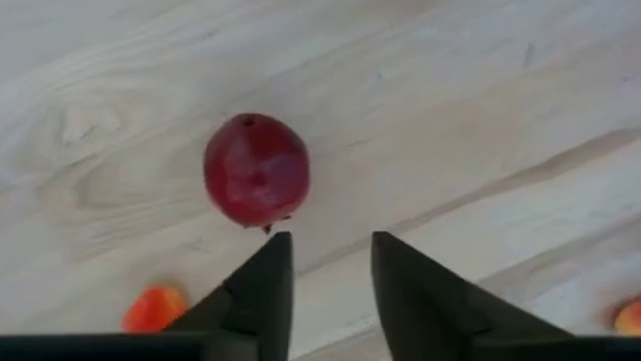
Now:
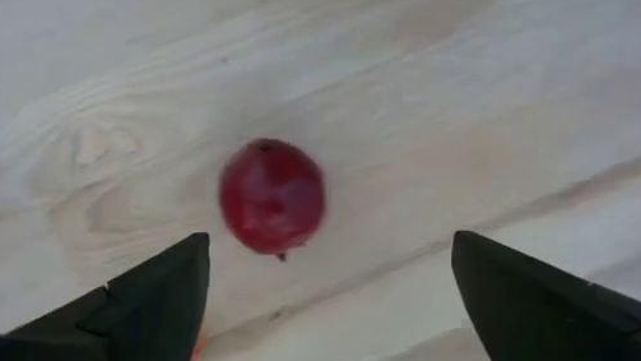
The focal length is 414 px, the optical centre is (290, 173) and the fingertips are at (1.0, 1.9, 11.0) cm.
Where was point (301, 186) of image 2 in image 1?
[286, 160]
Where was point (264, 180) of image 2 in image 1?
[248, 155]
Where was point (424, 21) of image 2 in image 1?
out of view
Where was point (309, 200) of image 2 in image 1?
[293, 174]
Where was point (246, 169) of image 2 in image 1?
[230, 144]
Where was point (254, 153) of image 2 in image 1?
[237, 128]
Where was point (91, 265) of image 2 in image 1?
[78, 241]
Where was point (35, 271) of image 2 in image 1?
[23, 248]
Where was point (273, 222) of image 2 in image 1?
[257, 196]
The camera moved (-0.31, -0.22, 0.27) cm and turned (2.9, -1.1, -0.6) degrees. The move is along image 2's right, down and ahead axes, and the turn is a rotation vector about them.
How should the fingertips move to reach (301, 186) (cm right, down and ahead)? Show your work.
Match in image 1: (286, 160)
Lens distortion: small
Corrected for the turn = (286, 160) rotated by (-2.9, 1.1, 0.6) degrees = (294, 181)
Shift in x = 294 − 301 = -7 px, too small to triangulate
Depth by eye ≈ 16.5 cm
Right of the camera = (x − centre x) × depth / focal length = (301 − 290) × 16.5 / 414 = 0.4 cm
Down from the camera = (y − centre y) × depth / focal length = (186 − 173) × 16.5 / 414 = 0.5 cm
Offset = (right, down, depth) − fingertips = (0.4, 0.5, 16.5) − (1.0, 1.9, 11.0) = (-0.6, -1.4, 5.5) cm
Between the fingers? no
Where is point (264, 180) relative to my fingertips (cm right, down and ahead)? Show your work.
Match in image 1: (248, 155)
Lens distortion: small
Corrected for the turn = (248, 155) rotated by (-2.9, 1.1, 0.6) degrees = (256, 176)
Shift in x = 256 − 264 = -8 px, too small to triangulate
Depth by eye ≈ 16.1 cm
Right of the camera = (x − centre x) × depth / focal length = (264 − 290) × 16.1 / 414 = -1.0 cm
Down from the camera = (y − centre y) × depth / focal length = (180 − 173) × 16.1 / 414 = 0.3 cm
Offset = (right, down, depth) − fingertips = (-1.0, 0.3, 16.1) − (1.0, 1.9, 11.0) = (-2.0, -1.6, 5.1) cm
Between the fingers? no
